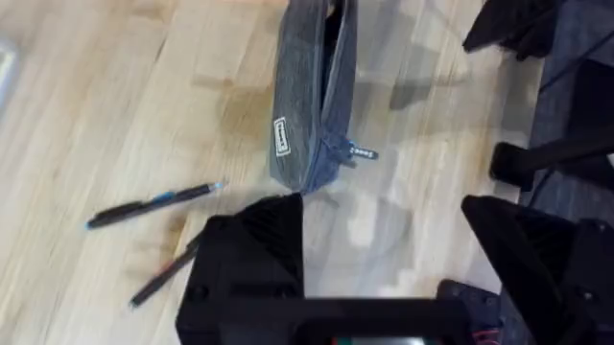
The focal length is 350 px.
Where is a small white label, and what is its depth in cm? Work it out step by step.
Position in the image: (282, 147)
Opposite edges: (279, 118), (283, 155)
Size in pixels = sqrt((283 - 279)**2 + (155 - 118)**2) = 37 px
Physical size ~ 3.8 cm
Depth = focal length * physical size / size in pixels = 350 * 3.8 / 37 = 35.9 cm
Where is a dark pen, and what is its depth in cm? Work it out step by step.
Position in the image: (127, 211)
Opposite edges: (86, 223), (220, 183)
Size in pixels = sqrt((220 - 86)**2 + (223 - 183)**2) = 140 px
Physical size ~ 14.1 cm
Depth = focal length * physical size / size in pixels = 350 * 14.1 / 140 = 35.2 cm
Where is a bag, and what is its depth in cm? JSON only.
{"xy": [312, 148], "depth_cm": 30.8}
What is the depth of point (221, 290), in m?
0.106
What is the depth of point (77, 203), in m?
0.368
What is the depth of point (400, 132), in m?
0.411
